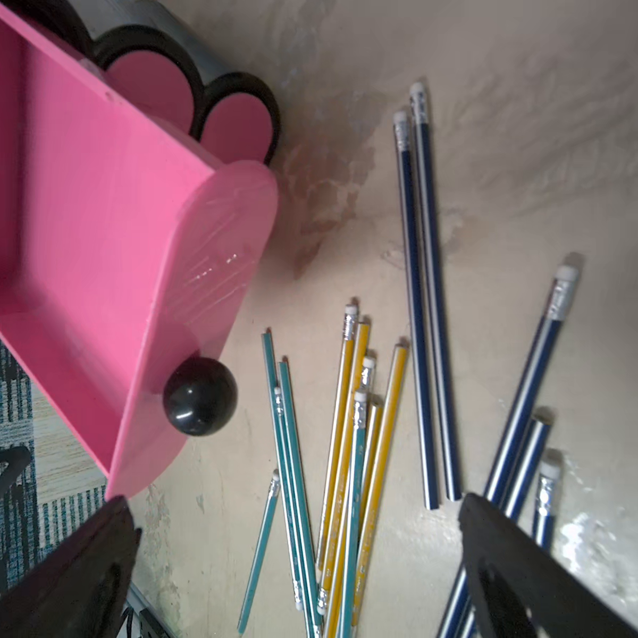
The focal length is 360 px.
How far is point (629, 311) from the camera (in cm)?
12.8
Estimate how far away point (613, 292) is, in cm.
13.1
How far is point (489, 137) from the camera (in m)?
0.16
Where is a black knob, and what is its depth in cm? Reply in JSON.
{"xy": [201, 391], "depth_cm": 14.4}
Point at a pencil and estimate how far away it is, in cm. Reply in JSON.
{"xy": [350, 309], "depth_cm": 21.5}
